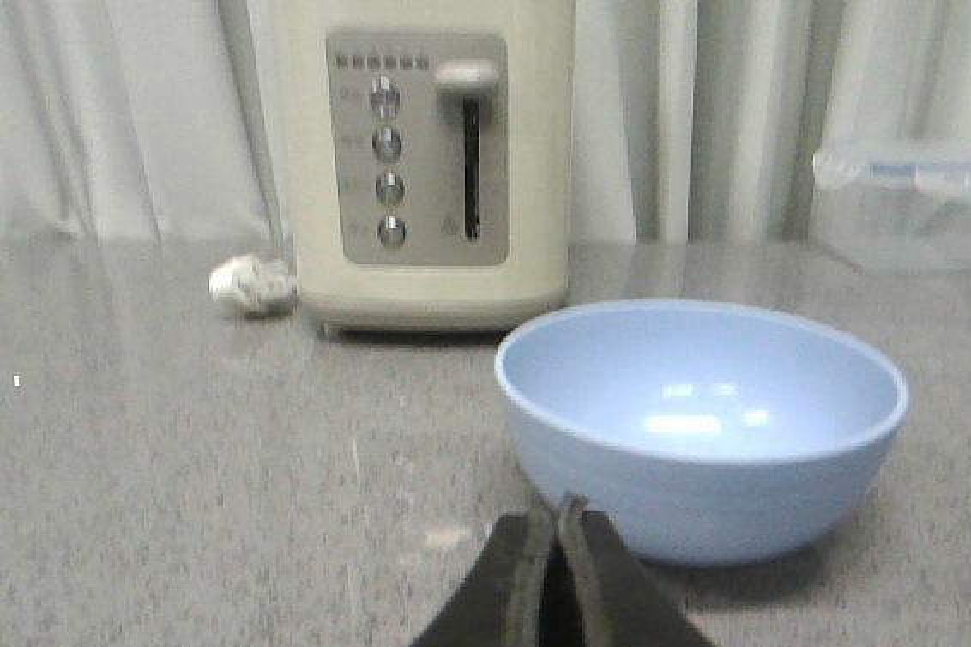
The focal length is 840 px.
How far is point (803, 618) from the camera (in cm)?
24.9
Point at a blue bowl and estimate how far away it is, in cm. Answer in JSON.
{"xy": [726, 429], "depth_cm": 33.3}
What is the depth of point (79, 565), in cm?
26.9
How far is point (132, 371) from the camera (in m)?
0.419
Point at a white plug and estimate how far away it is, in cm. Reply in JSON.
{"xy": [249, 284], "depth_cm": 47.9}
